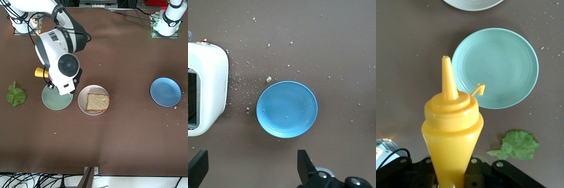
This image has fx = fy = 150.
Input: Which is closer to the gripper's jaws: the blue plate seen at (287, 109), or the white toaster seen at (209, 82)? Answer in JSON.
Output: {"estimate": "white toaster"}
